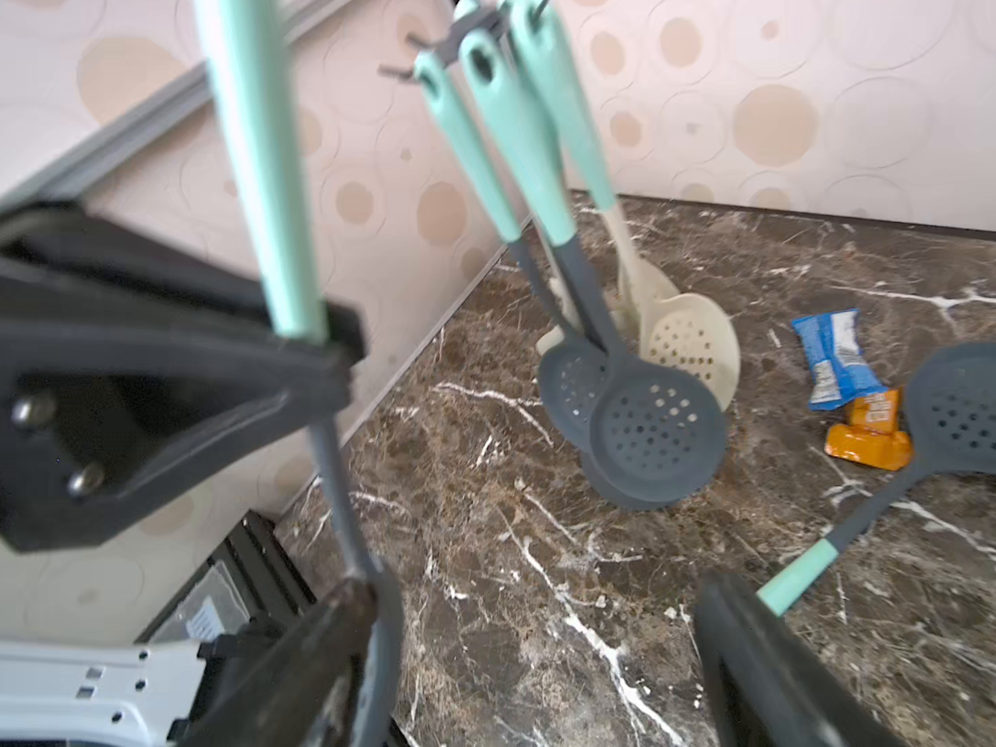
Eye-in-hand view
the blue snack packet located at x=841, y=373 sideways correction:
Right: 28.4 cm
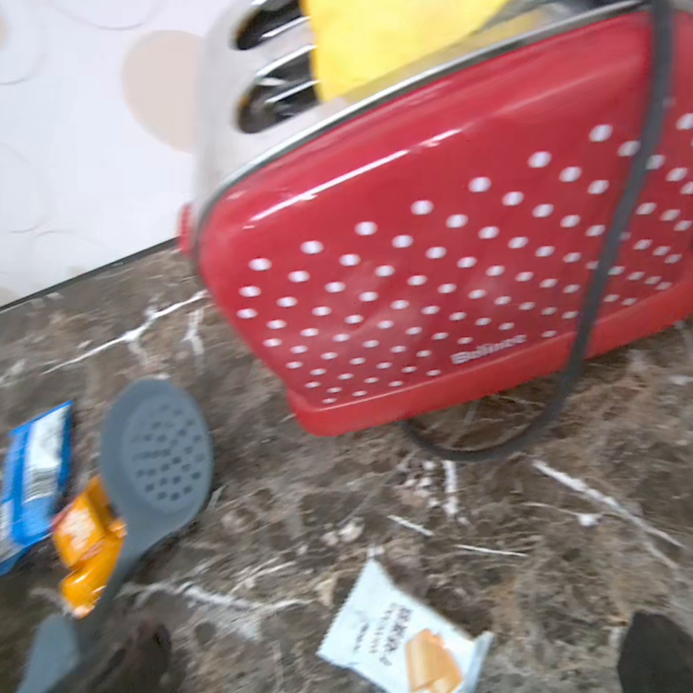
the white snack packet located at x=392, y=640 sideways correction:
Left: 0.4 cm
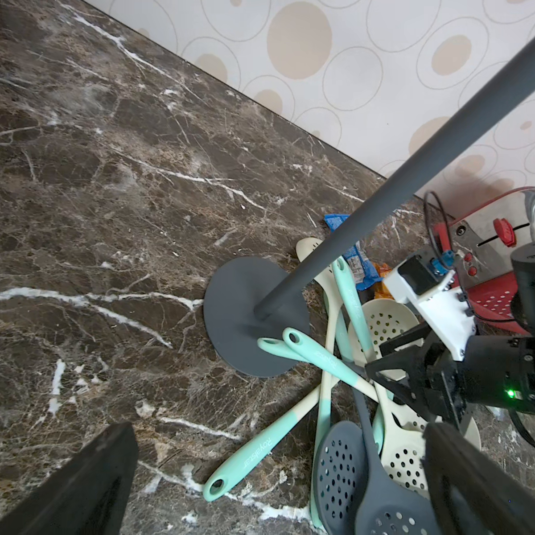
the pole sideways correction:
Right: 9.3 cm
